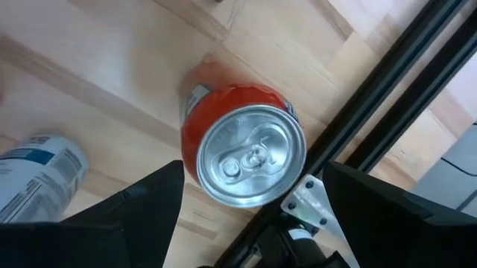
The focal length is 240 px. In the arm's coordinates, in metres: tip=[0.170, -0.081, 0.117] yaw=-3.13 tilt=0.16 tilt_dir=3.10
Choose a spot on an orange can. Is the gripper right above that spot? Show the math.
Orange can: pixel (244, 152)
Spot straight below the gripper: (258, 166)
Gap right in the image ≈ -0.007 m
Gap up in the image ≈ 0.008 m
Image right, in the arm's axes = (cos(yaw), sin(yaw)) = (cos(-3.13), sin(-3.13)) = (-1.000, -0.012)
Image up, in the arm's axes = (-sin(yaw), cos(yaw)) = (0.012, -1.000)
Move = gap right × image right + gap up × image up = -0.007 × (-1.000, -0.012) + 0.008 × (0.012, -1.000) = (0.007, -0.008) m
Target = tip + move = (0.170, -0.081) + (0.007, -0.008) = (0.177, -0.089) m
Length of the move = √(0.007² + (-0.008)²) = 0.011 m
Lined up (within 0.02 m)? 0.011 < 0.02, so yes
